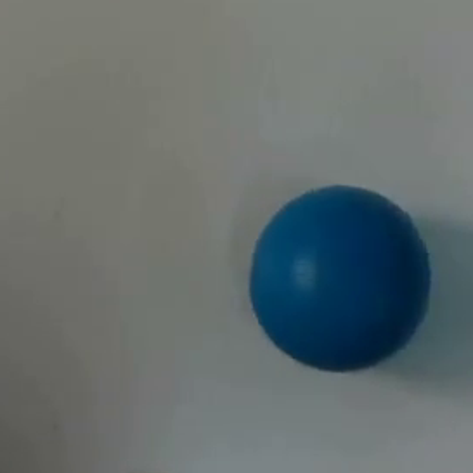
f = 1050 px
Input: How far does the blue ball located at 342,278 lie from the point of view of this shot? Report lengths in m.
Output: 0.238 m.
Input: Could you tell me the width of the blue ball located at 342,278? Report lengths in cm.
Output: 4.1 cm.
